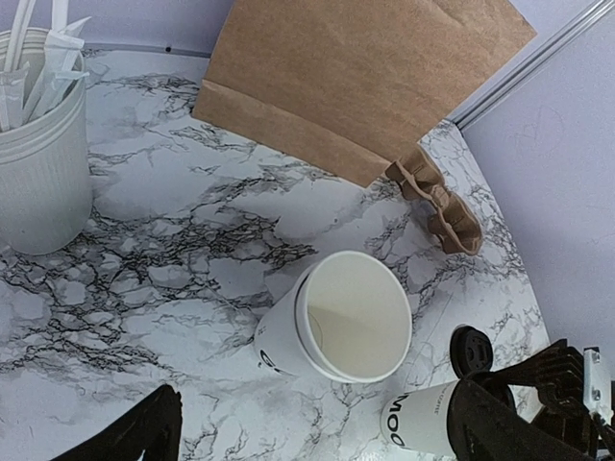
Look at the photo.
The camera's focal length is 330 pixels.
- If a detector's box for the ribbed white cup at (45, 186) landed squarely on the lidless white cup at (344, 322), is the box displaced to the left or right of where it belongs?
- right
- Asked to hand over the right-hand one of the two as seen in the picture, which would you give, the ribbed white cup at (45, 186) or the lidless white cup at (344, 322)?
- the lidless white cup
- To crop the black lid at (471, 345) out of the photo while keeping the ribbed white cup at (45, 186), which edge should you trim from: top or bottom?
- bottom
- If the gripper shifted slightly right, as seen from its camera, would its distance to the black lid become larger or smaller?
- smaller
- Rejecting the object shown higher in the frame, which of the lidless white cup at (344, 322) or the ribbed white cup at (45, 186) would be chosen?
- the lidless white cup
- Would someone who claims the black lid lies right of the image centre be mistaken?
- no
